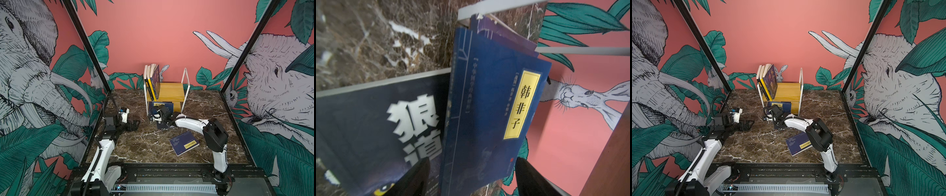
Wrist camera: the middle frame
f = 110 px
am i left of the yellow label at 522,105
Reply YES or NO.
YES
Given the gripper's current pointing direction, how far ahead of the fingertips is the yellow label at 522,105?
3 in
